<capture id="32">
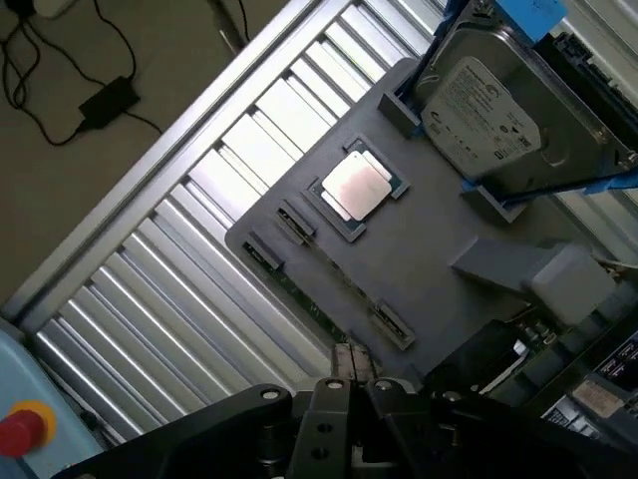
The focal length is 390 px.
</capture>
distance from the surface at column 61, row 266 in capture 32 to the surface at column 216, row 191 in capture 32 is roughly 148 mm
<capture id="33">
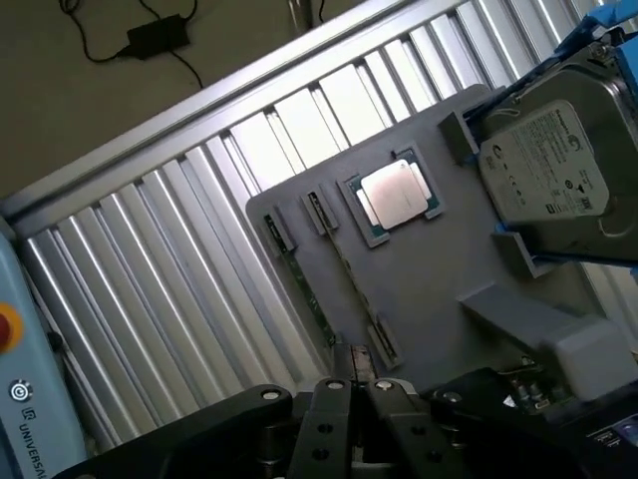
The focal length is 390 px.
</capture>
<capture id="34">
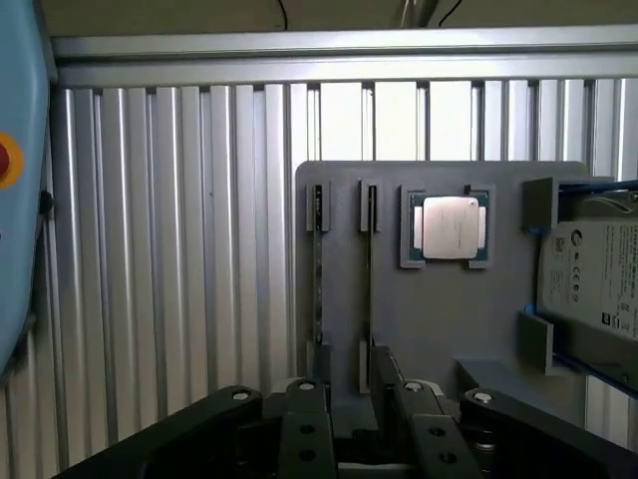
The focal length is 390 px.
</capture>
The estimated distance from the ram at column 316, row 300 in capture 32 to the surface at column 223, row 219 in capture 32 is 101 mm.
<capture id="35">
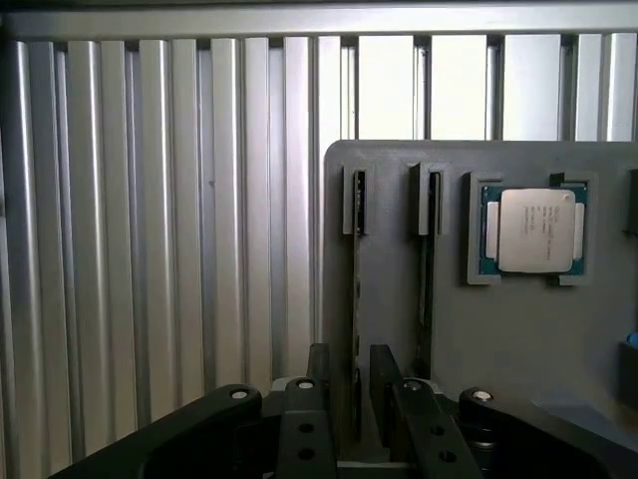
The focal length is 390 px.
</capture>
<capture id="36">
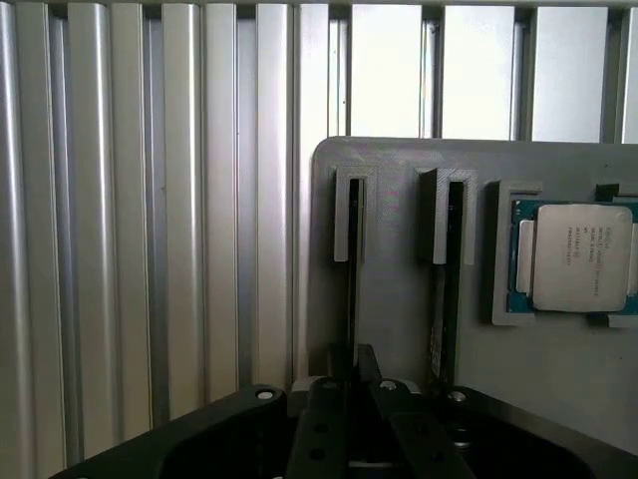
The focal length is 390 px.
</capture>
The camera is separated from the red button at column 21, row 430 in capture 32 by 275 mm.
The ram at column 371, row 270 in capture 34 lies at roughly 275 mm from the camera.
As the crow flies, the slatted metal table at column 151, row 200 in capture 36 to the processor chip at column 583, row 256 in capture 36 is 180 mm.
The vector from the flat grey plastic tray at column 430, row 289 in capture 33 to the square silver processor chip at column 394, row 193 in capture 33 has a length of 80 mm.
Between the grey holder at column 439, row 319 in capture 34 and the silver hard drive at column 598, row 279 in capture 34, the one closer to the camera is the silver hard drive.
